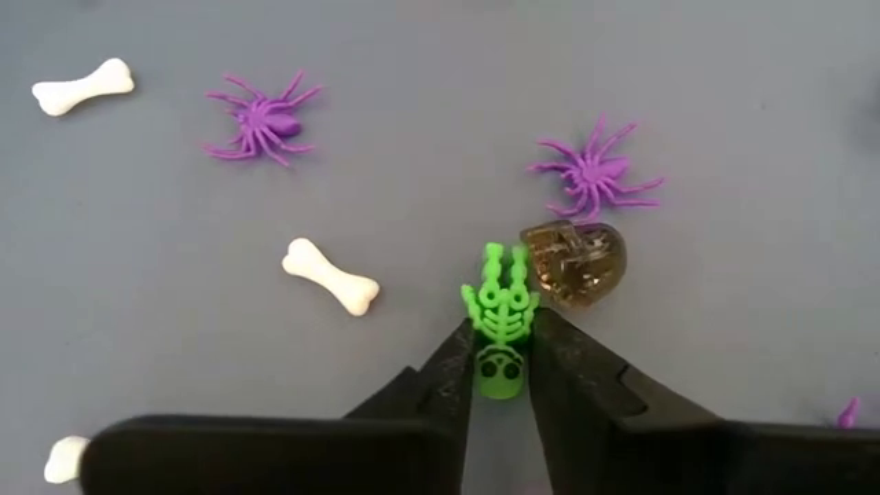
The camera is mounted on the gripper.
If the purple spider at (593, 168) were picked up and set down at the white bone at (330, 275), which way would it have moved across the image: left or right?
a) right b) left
b
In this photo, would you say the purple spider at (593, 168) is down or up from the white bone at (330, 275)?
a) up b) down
a
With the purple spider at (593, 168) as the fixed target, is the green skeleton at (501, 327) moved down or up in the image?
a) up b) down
a
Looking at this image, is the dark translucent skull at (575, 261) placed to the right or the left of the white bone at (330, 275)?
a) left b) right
b
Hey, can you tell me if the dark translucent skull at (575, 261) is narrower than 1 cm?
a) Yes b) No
b
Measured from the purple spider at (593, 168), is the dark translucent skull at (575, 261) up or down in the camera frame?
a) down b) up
a
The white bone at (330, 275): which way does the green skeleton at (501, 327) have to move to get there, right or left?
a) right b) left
b
